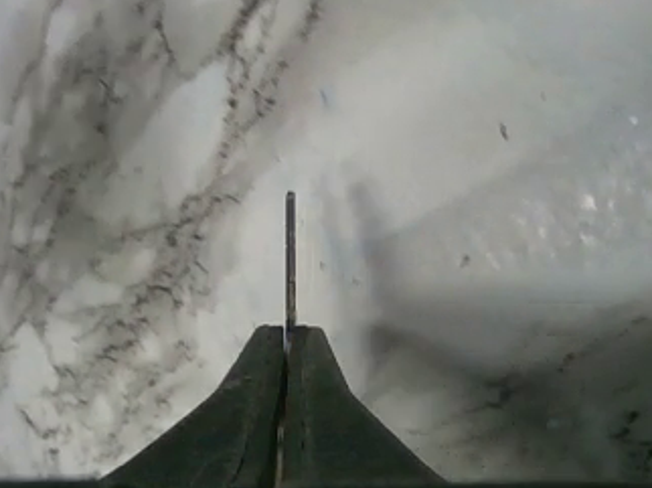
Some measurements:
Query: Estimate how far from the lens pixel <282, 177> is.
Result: 6.9 in
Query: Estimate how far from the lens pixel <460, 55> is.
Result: 5.4 in
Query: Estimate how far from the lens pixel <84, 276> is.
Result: 9.7 in
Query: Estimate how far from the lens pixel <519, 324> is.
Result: 5.3 in
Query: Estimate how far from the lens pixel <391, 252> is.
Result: 6.1 in
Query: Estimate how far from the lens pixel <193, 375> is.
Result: 8.3 in
